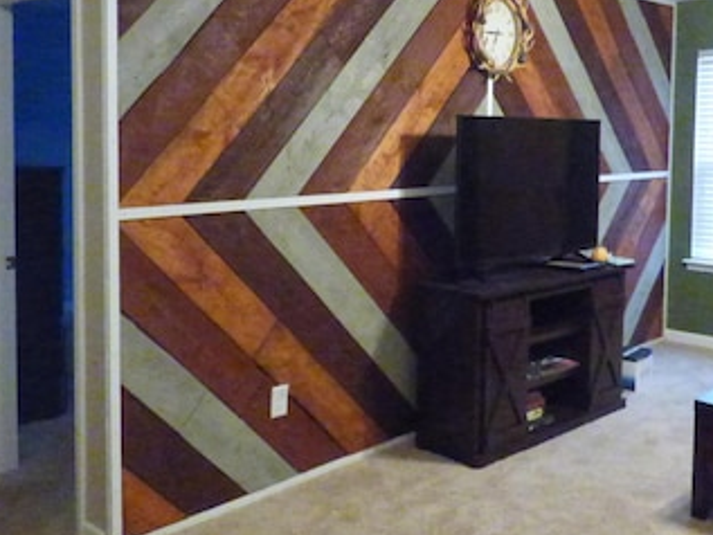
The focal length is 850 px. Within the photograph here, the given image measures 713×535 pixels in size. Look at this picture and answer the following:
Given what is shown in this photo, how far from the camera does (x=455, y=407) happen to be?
152 inches

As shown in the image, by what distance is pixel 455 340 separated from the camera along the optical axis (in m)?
3.83

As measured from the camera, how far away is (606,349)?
4477 millimetres

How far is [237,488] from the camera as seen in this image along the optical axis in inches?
134

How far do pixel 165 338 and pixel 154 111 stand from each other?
81 centimetres

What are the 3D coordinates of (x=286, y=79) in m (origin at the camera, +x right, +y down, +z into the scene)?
(-0.28, -0.76, 3.37)

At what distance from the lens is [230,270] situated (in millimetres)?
3264

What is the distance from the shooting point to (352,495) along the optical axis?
11.6 feet

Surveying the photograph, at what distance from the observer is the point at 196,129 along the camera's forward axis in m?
3.09

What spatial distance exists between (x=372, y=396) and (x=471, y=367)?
0.47 m

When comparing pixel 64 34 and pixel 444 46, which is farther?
pixel 64 34

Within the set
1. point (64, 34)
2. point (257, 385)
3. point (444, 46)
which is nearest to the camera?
point (257, 385)

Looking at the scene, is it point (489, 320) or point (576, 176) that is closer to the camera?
point (489, 320)

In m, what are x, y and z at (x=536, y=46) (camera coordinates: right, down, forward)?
(1.00, -1.23, 4.63)

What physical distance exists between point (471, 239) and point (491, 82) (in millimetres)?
997

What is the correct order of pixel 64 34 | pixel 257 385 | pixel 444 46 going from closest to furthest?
pixel 257 385, pixel 444 46, pixel 64 34

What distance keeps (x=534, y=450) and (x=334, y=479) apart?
0.98 m

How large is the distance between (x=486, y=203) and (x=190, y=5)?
1643mm

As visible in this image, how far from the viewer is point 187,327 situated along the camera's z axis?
3.16m

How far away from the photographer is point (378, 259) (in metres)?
3.86

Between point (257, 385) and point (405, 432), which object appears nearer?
point (257, 385)

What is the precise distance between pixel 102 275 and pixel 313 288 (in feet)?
3.16

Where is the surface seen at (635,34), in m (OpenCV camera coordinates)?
(1.80, -1.50, 5.36)
